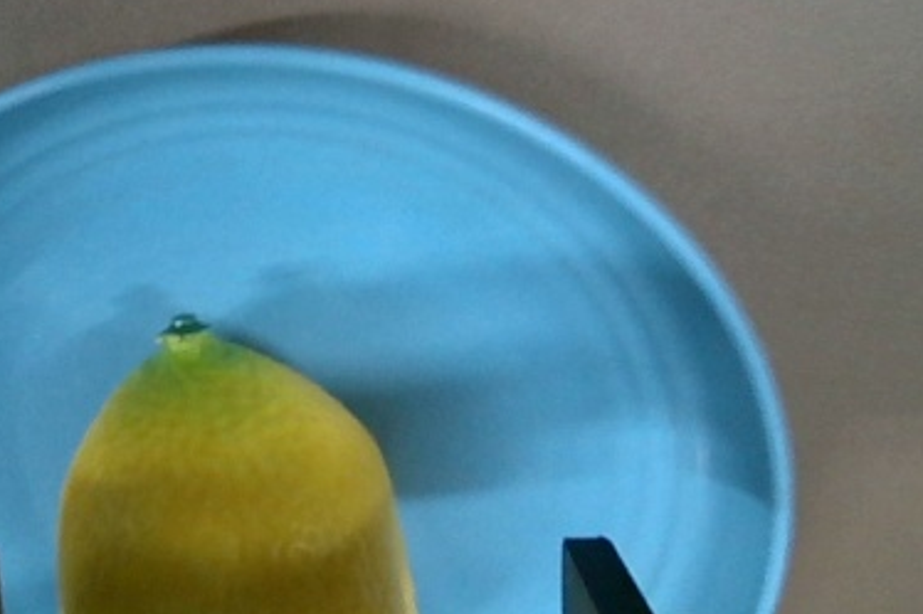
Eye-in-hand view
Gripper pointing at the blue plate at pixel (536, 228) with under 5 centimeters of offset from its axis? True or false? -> False.
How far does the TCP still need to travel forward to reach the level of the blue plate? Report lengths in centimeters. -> ~1.4 centimeters.
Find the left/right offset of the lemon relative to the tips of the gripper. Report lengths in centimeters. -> 0.6 centimeters to the left.
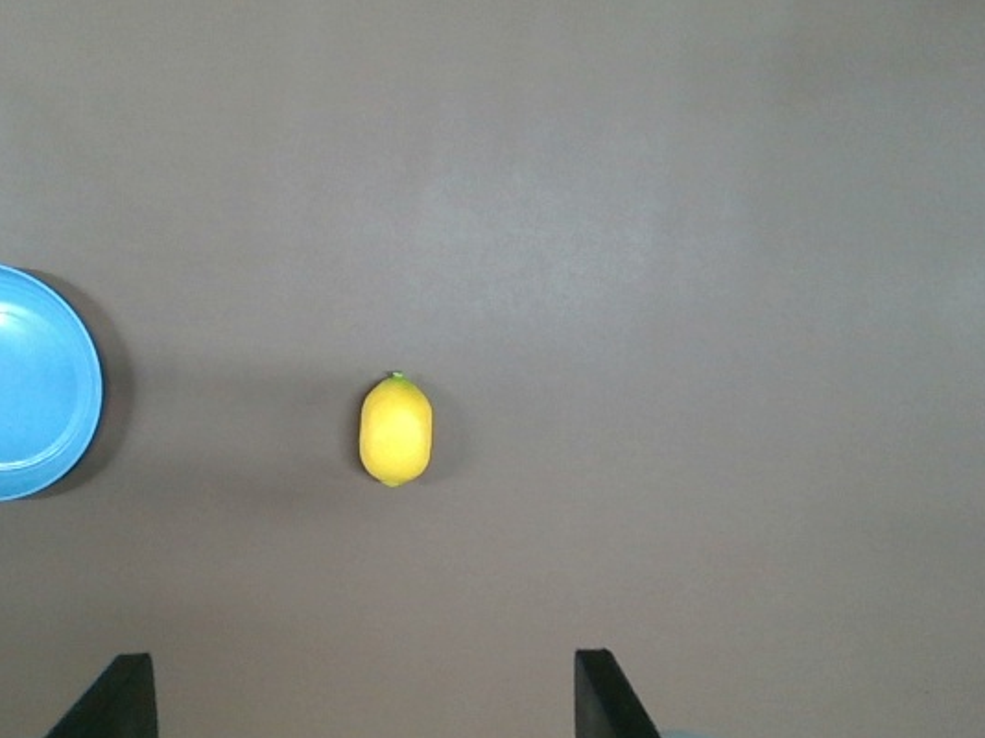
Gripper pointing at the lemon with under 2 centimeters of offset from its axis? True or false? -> True.
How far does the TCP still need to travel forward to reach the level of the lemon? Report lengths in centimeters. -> ~40.0 centimeters.
